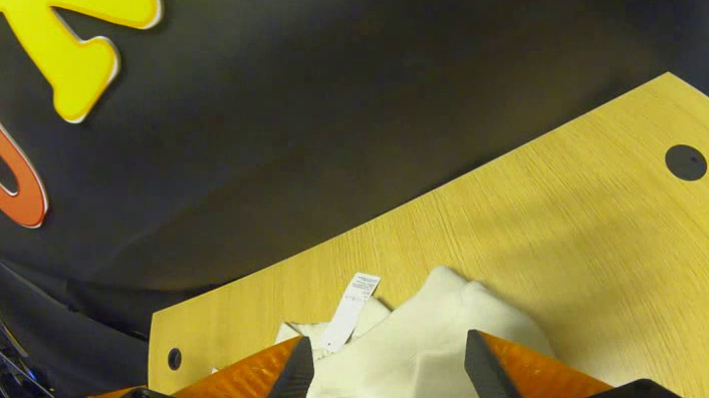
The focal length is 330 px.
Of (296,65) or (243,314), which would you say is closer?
(296,65)

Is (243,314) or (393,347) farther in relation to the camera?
(243,314)

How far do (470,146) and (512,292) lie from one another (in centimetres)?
19.9

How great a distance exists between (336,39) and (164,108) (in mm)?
175

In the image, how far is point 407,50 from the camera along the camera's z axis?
0.249 metres

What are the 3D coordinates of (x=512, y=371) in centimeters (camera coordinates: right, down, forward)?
(5.7, 7.5, 9.4)

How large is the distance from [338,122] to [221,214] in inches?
8.21

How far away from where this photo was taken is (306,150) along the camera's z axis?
33.0 cm

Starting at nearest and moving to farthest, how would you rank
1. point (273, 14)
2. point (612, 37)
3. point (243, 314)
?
point (273, 14), point (612, 37), point (243, 314)

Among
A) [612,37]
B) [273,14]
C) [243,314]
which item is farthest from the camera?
[243,314]

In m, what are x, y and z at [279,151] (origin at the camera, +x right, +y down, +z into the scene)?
(-0.079, -0.055, 0.327)

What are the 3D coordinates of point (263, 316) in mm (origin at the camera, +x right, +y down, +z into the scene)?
(-135, 192, 426)

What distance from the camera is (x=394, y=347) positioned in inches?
11.23

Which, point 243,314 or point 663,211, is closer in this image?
point 663,211

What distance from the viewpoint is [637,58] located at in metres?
0.261

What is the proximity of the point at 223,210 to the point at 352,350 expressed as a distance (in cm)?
24.5

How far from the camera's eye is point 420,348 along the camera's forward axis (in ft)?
0.893

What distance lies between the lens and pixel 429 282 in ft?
1.040

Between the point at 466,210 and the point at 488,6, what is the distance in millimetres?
255

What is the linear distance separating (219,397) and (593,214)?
13.88 inches

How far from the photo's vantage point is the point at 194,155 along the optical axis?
0.310 m

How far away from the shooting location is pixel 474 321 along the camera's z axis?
0.869 ft

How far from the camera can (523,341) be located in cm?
22.5
